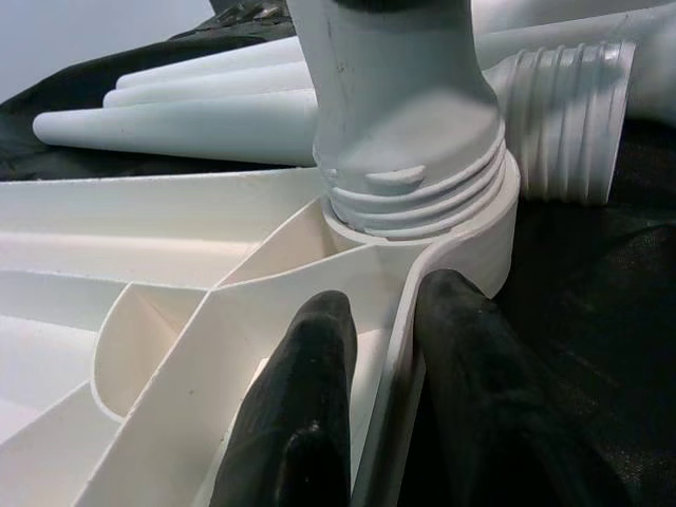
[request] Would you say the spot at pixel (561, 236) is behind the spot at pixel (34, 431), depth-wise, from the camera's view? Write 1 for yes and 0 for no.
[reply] 1
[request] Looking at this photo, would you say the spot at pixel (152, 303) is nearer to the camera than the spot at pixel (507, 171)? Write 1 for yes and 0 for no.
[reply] 0
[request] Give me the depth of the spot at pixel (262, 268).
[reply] about 5.4 in
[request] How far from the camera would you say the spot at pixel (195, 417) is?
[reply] about 4.5 in
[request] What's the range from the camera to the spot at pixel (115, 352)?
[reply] about 5.0 in
